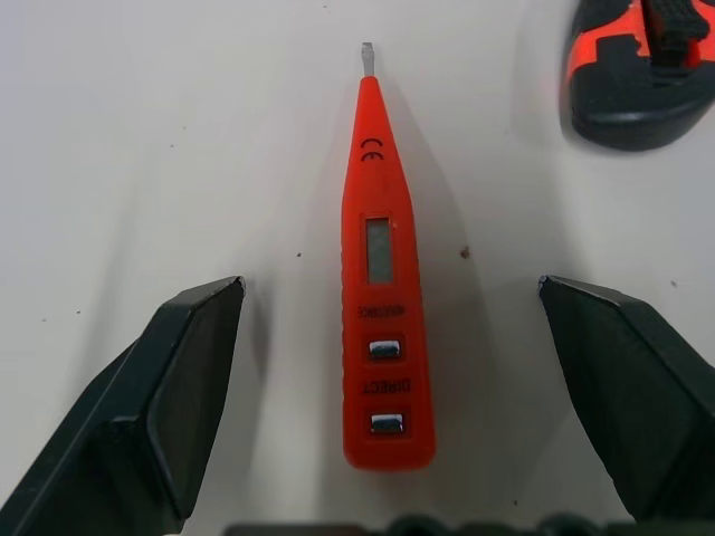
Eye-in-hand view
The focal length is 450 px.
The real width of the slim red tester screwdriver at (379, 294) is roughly 1.5 centimetres.
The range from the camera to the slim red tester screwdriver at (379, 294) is 8.6 centimetres.
